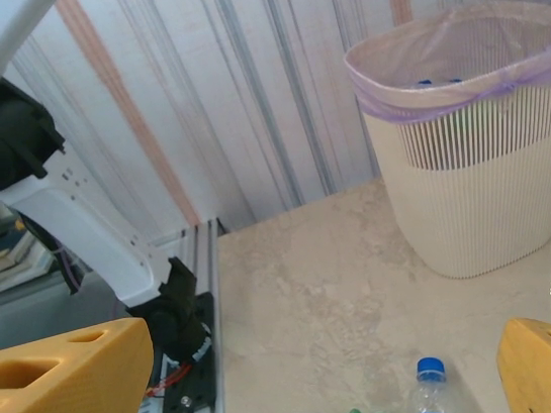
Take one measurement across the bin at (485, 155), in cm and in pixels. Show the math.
Physical size ≈ 36.3 cm
Opposite edges: (459, 5), (539, 247)
Apparent size = √((539 - 459)² + (247 - 5)²) = 255 px
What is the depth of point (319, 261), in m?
0.671
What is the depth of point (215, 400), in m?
0.515
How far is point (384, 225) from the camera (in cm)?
69.7
